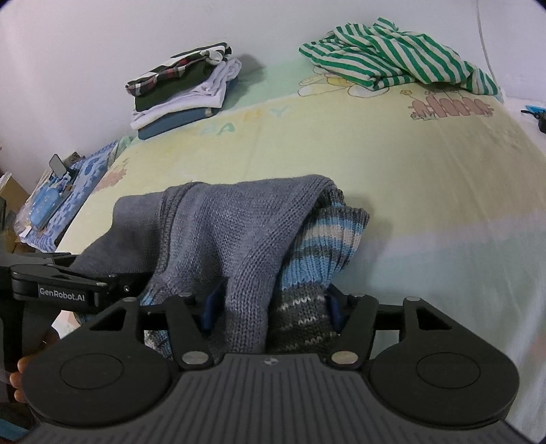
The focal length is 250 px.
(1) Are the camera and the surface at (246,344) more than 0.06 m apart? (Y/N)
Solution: Y
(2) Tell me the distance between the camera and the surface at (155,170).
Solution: That's 0.389 m.
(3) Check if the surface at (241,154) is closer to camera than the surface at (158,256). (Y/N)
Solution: N
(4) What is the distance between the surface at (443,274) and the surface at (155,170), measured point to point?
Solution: About 0.418 m, straight-line.
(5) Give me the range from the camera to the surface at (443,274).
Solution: Its depth is about 0.139 m.
